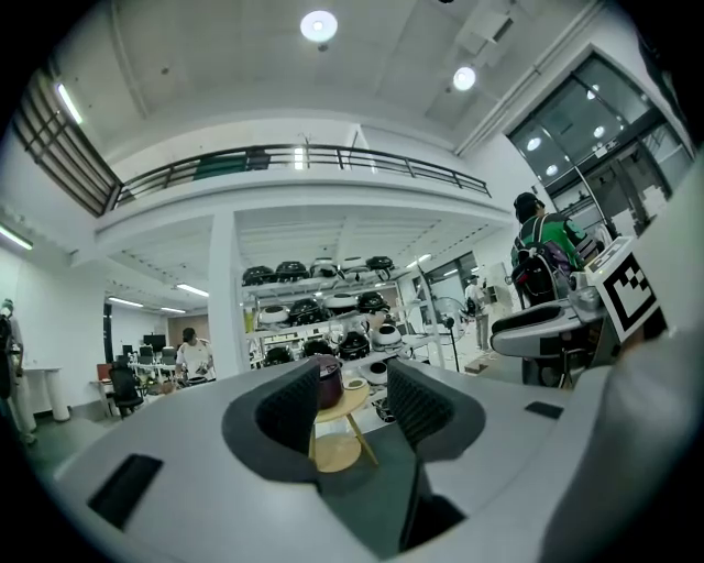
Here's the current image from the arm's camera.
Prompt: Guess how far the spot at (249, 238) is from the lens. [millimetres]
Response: 2333

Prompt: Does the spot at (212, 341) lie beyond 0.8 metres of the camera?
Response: Yes.

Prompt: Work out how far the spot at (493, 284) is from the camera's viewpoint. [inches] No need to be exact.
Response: 132

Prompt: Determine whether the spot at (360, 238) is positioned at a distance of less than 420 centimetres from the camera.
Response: Yes.

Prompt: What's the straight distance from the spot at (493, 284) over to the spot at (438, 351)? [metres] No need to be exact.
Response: 2.98

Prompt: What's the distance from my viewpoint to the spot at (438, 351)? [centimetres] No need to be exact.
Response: 172

